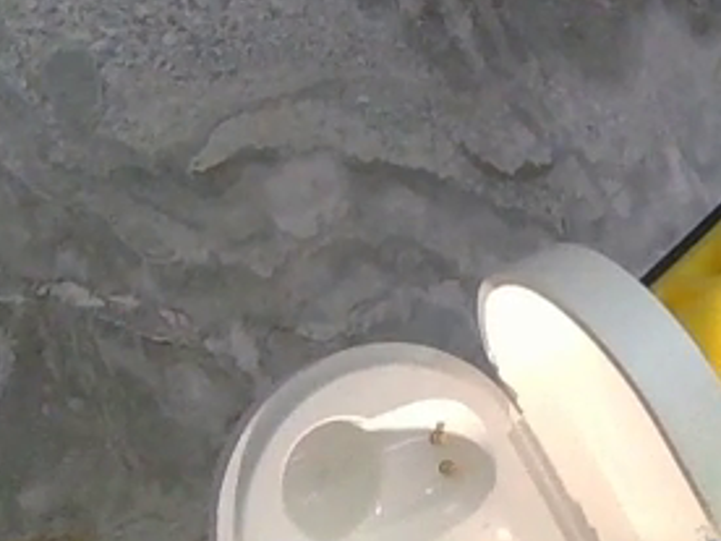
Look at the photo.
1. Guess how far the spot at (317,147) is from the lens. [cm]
It's about 21.3 centimeters away.
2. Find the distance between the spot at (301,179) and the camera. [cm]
20.8 centimeters or so.
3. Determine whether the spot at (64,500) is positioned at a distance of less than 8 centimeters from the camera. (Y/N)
N.
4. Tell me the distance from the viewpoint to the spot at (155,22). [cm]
The spot at (155,22) sits about 19.2 centimeters away.
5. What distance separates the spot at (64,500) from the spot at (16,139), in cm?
That's roughly 5.5 centimeters.
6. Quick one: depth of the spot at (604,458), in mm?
That's 115 millimeters.
